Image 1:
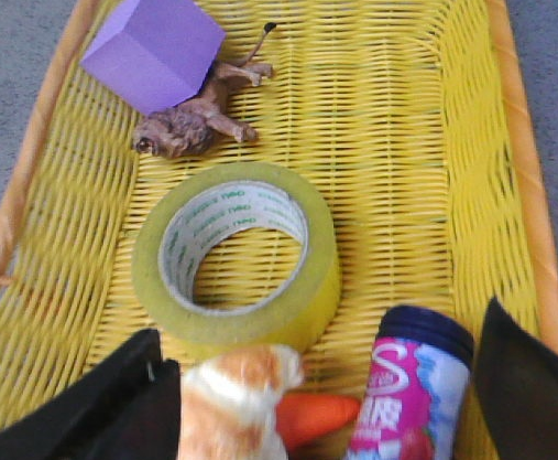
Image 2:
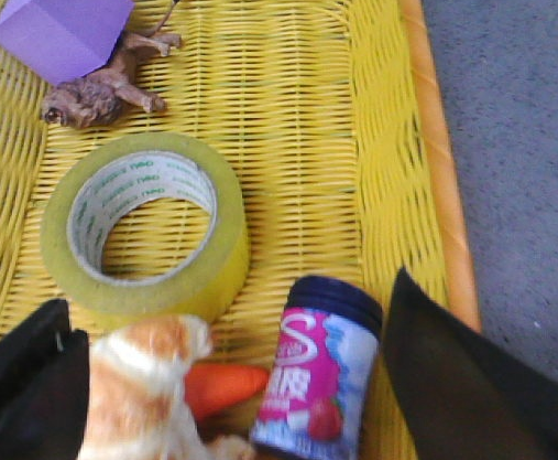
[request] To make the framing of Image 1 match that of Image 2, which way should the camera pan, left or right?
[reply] Right
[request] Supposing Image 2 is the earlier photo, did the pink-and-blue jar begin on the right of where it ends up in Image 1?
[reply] No
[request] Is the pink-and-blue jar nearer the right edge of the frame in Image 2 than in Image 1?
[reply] No
